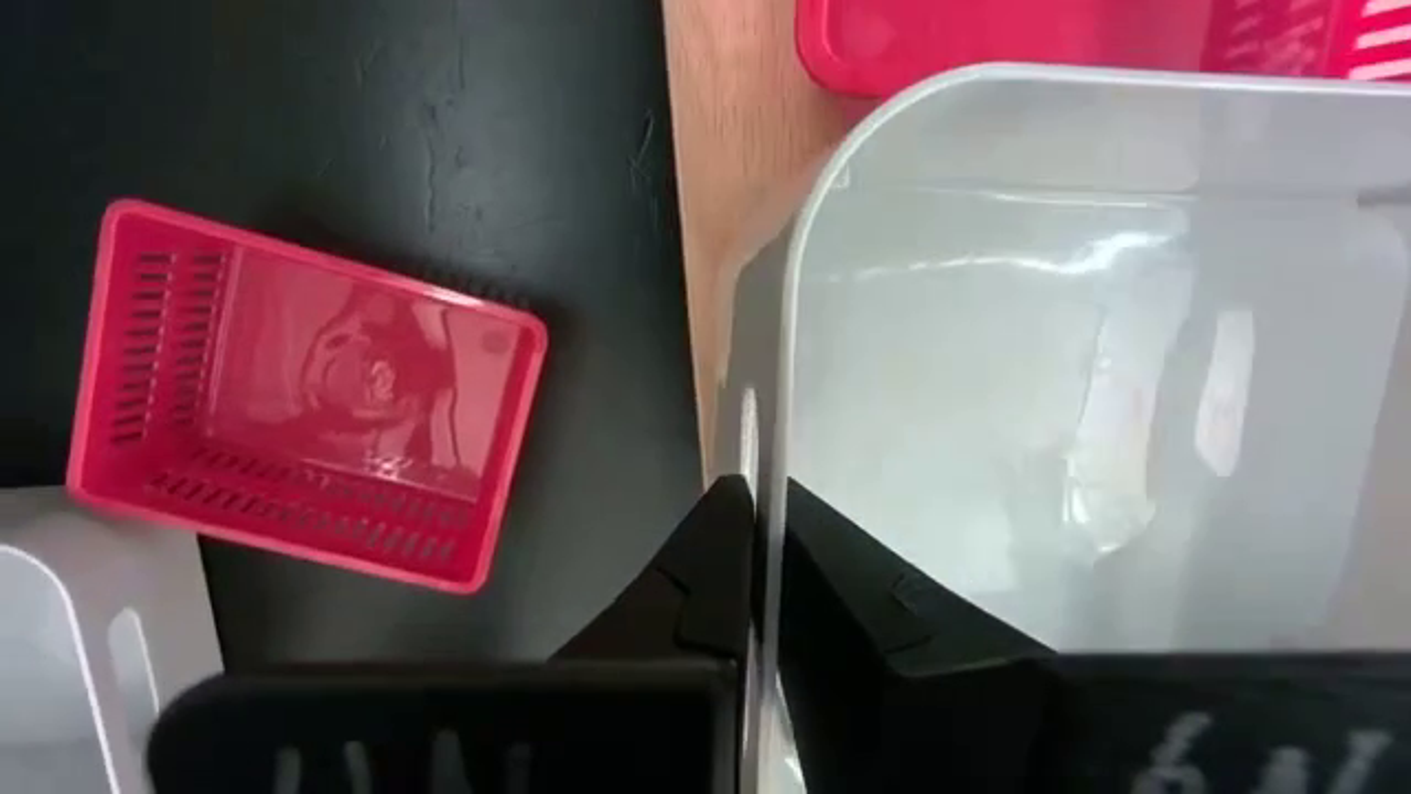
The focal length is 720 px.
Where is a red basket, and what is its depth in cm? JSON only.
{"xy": [305, 389], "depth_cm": 31.5}
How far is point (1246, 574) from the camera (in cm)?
18.2
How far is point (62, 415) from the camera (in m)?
0.307
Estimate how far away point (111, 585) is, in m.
0.265
